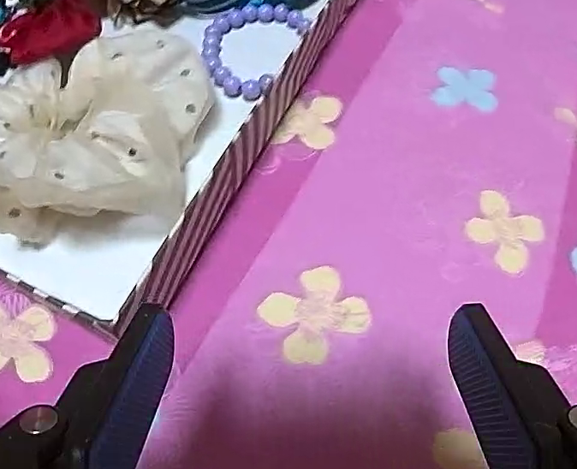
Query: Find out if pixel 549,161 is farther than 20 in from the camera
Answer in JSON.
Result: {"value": false}
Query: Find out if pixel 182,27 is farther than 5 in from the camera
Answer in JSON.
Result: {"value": true}
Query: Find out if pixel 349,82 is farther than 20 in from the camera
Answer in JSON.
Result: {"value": false}
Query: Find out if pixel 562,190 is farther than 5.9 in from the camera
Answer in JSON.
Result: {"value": true}
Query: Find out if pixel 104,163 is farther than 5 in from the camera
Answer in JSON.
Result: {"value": true}
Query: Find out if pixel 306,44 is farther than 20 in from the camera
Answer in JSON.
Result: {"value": false}
